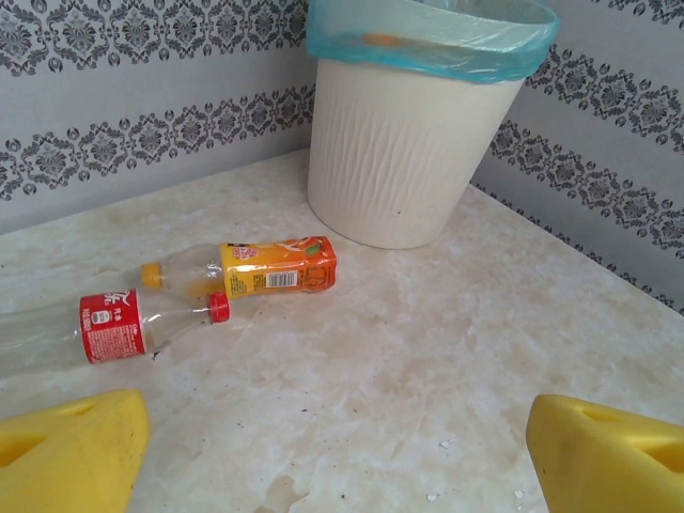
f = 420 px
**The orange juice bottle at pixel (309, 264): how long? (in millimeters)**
Around 199 mm

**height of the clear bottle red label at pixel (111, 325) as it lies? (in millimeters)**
Around 62 mm

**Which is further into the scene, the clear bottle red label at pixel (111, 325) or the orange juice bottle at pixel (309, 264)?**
The orange juice bottle

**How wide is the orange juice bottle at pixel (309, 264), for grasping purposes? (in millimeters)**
Around 55 mm

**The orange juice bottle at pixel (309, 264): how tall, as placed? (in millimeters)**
Around 62 mm

